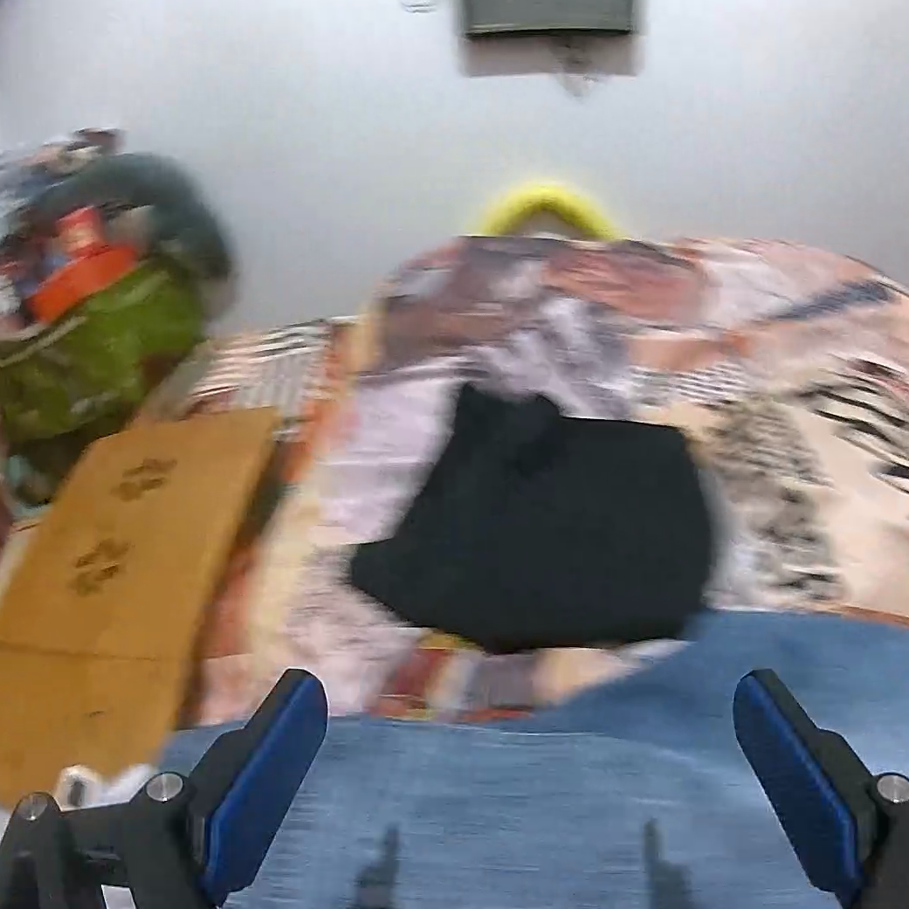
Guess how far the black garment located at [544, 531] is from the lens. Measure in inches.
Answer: 16.3in.
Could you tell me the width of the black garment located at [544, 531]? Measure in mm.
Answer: 228mm.
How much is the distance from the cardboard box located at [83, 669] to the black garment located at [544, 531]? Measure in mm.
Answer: 429mm.
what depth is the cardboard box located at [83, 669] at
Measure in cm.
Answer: 33.9cm.
